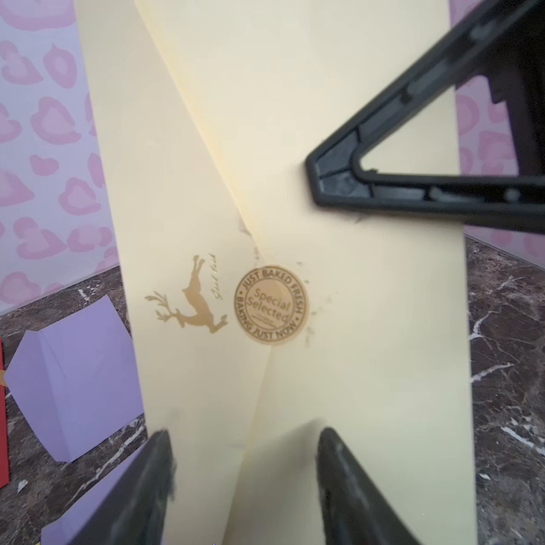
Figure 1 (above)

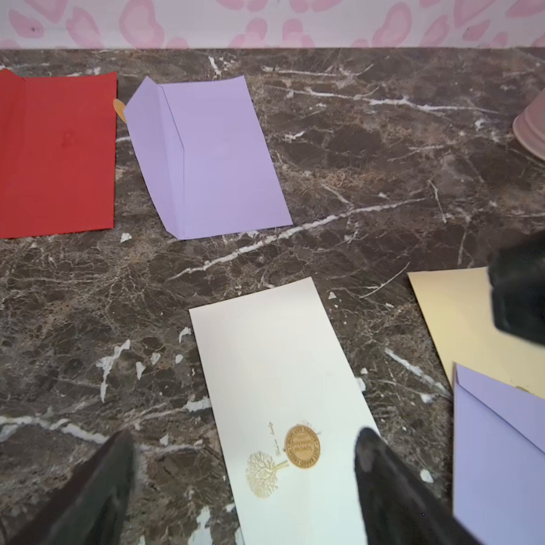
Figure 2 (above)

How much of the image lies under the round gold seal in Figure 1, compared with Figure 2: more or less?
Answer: More
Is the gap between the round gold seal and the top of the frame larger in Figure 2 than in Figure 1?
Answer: Yes
